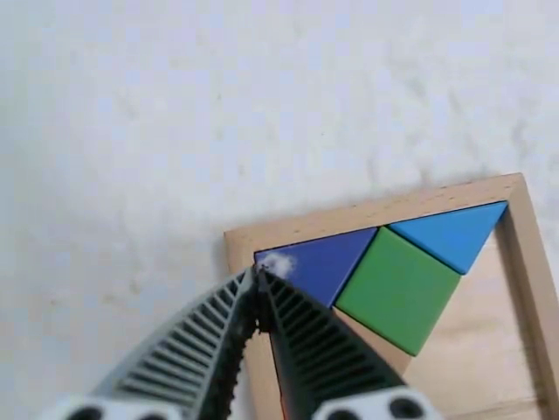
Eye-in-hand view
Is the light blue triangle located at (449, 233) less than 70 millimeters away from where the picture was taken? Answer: no
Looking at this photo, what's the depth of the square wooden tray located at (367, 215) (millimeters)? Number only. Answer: 156
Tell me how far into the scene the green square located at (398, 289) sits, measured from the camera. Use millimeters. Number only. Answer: 148
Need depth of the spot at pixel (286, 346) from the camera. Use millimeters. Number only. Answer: 95
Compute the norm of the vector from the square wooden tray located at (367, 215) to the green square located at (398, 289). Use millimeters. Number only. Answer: 30
